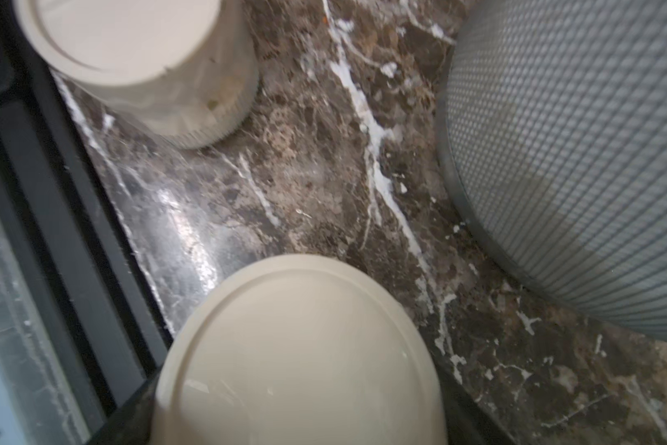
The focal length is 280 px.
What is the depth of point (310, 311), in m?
0.09
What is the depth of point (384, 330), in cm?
8.3
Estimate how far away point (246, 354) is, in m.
0.08
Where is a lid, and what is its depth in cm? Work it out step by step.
Pixel: (298, 377)
Edge pixels: (166, 360), (430, 360)
Span in the image = 430 - 166 = 264 px
Actual span ≈ 7.6 cm
Distance = focal length × actual span / span in the image = 280 × 7.6 / 264 = 8.1 cm
